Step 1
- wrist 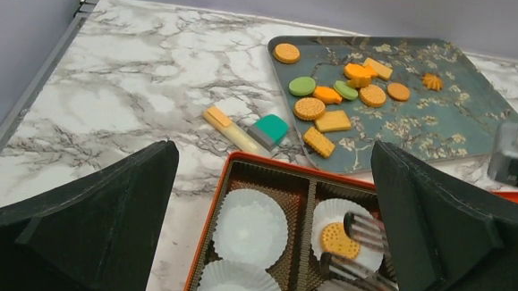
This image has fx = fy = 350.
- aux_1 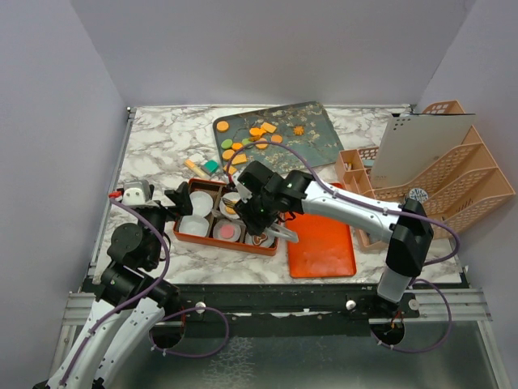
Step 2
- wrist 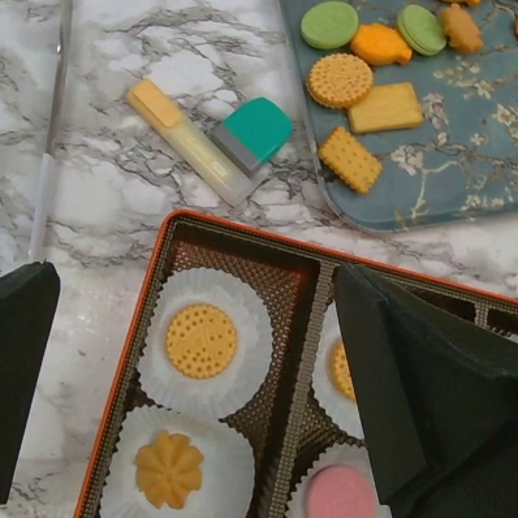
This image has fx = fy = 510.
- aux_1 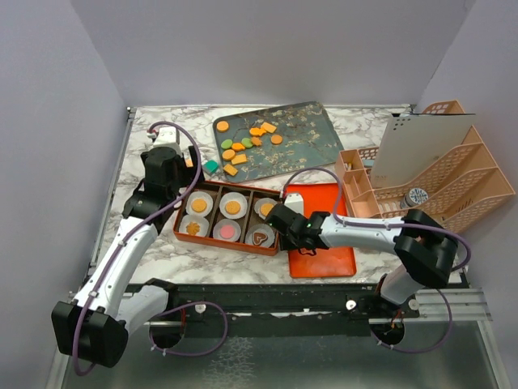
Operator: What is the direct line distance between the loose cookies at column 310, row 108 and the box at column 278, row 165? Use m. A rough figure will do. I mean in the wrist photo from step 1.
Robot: Around 0.15 m.
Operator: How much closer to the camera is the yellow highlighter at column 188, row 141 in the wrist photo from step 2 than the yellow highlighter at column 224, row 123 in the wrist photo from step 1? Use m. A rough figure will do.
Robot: 0.13 m.
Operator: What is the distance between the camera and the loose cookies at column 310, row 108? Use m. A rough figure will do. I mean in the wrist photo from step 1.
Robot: Around 0.55 m.
